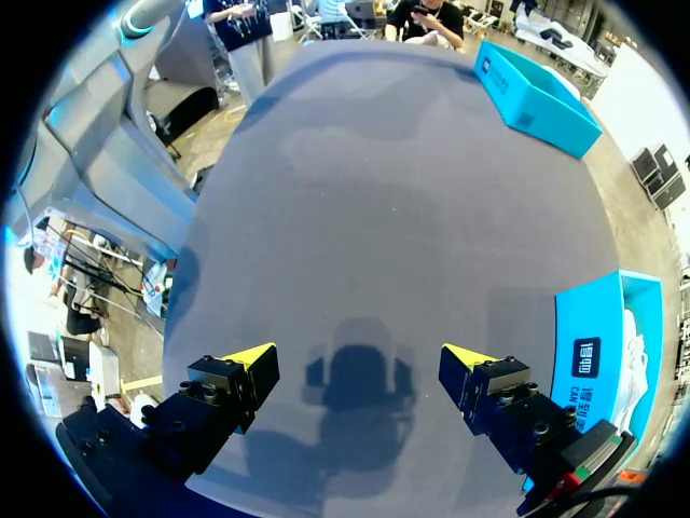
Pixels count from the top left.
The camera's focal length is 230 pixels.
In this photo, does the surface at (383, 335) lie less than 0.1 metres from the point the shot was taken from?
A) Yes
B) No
B) No
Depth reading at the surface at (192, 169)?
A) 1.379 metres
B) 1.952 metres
A) 1.379 metres
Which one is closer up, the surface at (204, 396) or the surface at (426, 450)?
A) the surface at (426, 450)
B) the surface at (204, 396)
B) the surface at (204, 396)
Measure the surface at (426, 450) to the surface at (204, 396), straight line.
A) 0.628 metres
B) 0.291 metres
B) 0.291 metres
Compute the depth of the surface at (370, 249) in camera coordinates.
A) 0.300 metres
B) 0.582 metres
A) 0.300 metres
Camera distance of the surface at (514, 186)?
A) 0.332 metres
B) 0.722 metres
A) 0.332 metres
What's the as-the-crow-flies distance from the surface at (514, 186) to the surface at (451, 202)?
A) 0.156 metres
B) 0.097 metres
A) 0.156 metres
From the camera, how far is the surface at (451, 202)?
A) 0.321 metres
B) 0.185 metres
A) 0.321 metres
